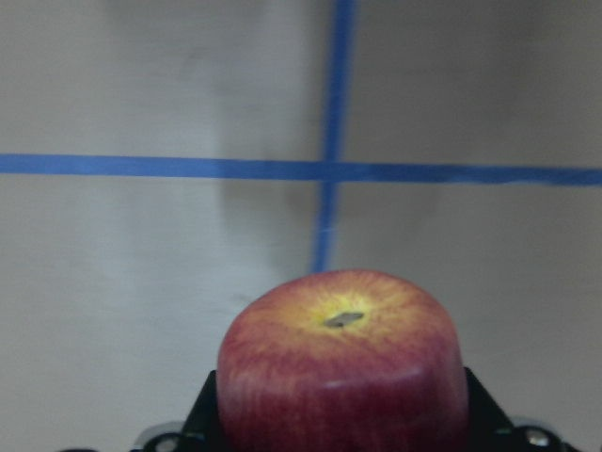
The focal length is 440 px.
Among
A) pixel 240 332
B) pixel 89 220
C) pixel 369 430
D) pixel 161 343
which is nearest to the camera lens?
pixel 369 430

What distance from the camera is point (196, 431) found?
0.113 m

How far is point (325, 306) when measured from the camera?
15.7cm

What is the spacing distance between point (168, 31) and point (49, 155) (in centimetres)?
8.2

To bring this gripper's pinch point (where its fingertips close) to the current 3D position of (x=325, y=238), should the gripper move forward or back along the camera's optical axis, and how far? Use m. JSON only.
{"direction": "forward", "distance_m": 0.065}

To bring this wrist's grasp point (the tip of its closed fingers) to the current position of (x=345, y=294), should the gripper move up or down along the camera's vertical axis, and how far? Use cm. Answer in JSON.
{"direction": "up", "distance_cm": 3.3}

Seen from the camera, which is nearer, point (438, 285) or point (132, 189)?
point (132, 189)

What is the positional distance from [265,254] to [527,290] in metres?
0.145

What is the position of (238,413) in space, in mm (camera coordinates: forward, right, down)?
(126, -19, 54)

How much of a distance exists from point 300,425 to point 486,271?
0.156 metres

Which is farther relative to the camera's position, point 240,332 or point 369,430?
point 240,332

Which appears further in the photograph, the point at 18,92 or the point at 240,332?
the point at 18,92

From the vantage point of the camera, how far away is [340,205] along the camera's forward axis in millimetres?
220

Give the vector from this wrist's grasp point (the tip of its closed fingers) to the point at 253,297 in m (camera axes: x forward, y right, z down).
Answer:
(0.074, -0.039, -0.020)

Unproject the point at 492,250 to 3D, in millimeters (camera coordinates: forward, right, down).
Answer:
(231, 100, 12)

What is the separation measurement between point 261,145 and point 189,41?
5.5 centimetres

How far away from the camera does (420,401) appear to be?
0.408ft

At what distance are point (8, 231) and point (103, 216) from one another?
4.9 centimetres

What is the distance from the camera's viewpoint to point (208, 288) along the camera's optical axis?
0.759 feet

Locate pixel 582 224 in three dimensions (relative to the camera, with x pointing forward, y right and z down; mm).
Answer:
(229, 147, -2)

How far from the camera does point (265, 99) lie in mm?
202

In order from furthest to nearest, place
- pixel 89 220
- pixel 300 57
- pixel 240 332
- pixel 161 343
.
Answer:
pixel 161 343, pixel 89 220, pixel 300 57, pixel 240 332

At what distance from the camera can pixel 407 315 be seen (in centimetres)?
15.2

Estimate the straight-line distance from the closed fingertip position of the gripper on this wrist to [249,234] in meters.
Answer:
0.092

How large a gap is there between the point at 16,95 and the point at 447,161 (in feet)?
0.668

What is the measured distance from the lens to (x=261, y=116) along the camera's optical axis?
20.4 centimetres

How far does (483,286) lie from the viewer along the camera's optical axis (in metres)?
0.238
